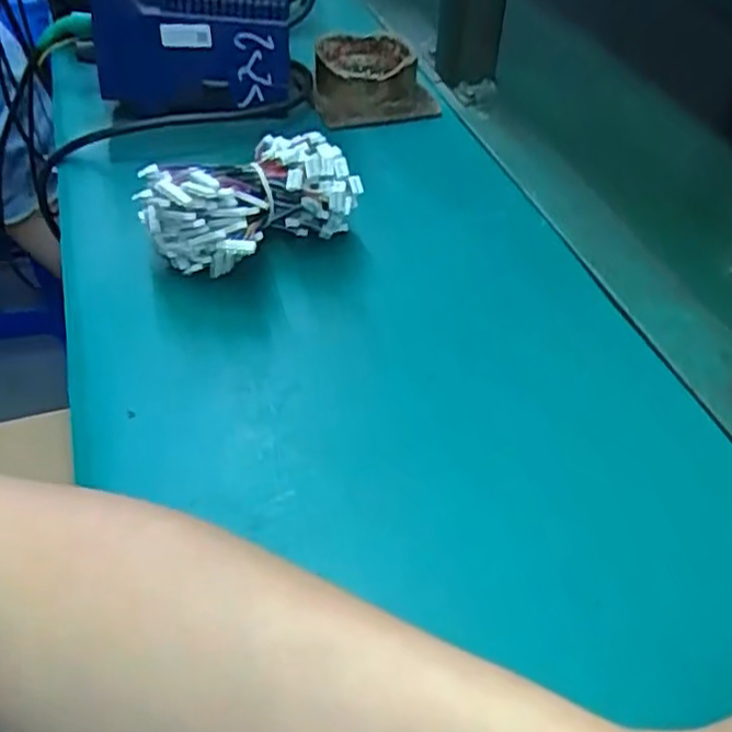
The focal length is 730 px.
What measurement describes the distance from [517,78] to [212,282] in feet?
1.133

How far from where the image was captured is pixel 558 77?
65.1 cm

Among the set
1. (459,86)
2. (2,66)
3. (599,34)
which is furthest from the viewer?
(2,66)

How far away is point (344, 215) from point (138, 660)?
28.8cm

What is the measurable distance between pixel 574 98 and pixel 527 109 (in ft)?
0.199

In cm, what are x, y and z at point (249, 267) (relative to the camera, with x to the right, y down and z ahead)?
(-7.0, -5.9, 43.8)

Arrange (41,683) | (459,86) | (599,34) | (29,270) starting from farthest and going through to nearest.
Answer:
(29,270) → (599,34) → (459,86) → (41,683)

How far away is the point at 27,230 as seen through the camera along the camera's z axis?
3.440 ft

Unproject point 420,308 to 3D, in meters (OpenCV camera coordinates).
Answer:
(0.039, -0.041, 0.522)

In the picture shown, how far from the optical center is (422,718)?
0.694 feet

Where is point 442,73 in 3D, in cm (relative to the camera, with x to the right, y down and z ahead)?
(6.4, -24.5, 61.3)

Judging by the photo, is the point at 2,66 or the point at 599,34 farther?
the point at 2,66

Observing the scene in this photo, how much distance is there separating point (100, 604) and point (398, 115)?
0.454m

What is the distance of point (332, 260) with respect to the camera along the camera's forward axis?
474mm

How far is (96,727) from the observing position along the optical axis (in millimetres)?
228

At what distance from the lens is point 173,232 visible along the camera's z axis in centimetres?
41.9

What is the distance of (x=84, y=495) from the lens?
10.32 inches

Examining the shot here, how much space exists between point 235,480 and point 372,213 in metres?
0.201

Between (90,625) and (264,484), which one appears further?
(264,484)

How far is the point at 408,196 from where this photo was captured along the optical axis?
0.476 m

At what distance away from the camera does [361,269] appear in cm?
48.7

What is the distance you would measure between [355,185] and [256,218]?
0.222 ft

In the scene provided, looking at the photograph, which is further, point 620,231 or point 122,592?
point 620,231
